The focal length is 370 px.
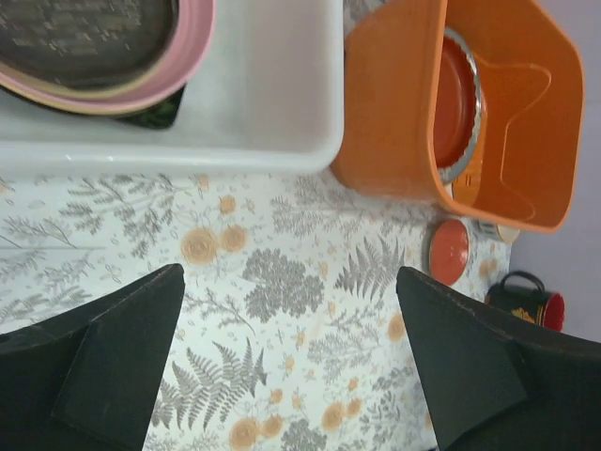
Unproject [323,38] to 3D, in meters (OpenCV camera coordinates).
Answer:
(0.027, -0.168, 0.322)

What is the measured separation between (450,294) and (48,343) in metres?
0.102

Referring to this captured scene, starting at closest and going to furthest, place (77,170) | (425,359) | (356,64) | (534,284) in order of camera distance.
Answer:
(425,359)
(77,170)
(356,64)
(534,284)

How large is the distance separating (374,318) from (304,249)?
17.8 centimetres

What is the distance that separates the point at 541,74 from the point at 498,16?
0.156 metres

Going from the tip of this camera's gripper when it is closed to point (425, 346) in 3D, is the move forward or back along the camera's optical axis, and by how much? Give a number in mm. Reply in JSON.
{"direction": "back", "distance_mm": 29}

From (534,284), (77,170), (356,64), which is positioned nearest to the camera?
(77,170)

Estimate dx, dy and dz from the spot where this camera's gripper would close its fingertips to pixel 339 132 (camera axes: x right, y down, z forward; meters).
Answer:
(0.043, -0.104, 0.180)

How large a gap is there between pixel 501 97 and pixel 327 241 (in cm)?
41.6

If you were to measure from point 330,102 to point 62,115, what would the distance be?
230mm

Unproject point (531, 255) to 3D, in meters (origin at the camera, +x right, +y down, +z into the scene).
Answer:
(0.538, 0.059, 0.825)

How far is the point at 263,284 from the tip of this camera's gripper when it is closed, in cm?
30.0

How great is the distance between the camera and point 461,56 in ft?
1.679

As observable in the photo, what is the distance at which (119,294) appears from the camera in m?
0.108

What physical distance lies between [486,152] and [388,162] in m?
0.366

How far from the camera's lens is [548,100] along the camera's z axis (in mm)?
582

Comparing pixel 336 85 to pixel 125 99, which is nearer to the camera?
pixel 125 99

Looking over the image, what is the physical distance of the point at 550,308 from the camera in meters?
0.713

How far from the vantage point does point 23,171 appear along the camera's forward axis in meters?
0.201

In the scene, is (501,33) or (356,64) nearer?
(356,64)

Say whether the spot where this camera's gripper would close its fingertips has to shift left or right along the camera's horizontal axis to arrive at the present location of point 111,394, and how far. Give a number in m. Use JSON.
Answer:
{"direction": "left", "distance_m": 0.045}

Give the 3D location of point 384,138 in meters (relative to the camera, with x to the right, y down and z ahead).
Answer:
(0.097, -0.096, 0.390)

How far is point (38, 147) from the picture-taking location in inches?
7.99

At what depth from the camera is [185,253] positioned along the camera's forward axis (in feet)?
1.264

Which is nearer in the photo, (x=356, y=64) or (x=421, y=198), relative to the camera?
(x=421, y=198)

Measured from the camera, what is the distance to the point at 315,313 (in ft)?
1.621

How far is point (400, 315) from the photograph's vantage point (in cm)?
60.1
